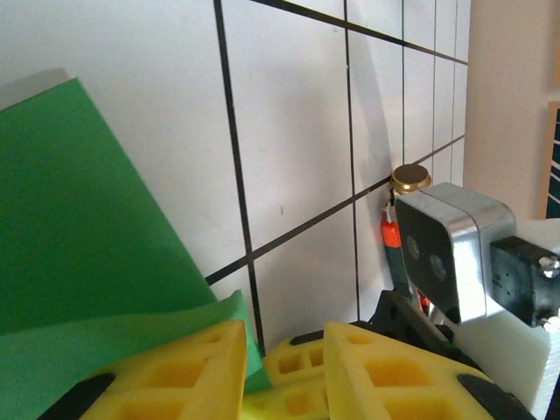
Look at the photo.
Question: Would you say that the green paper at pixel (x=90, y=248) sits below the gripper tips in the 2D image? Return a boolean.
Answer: False

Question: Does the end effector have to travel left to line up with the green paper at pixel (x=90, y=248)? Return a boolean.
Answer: True

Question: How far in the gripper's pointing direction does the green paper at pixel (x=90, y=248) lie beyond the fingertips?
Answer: 0.6 centimeters

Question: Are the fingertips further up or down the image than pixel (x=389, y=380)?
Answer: Up

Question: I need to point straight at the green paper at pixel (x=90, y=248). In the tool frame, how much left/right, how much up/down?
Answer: Left 5.0 centimeters, up 2.4 centimeters

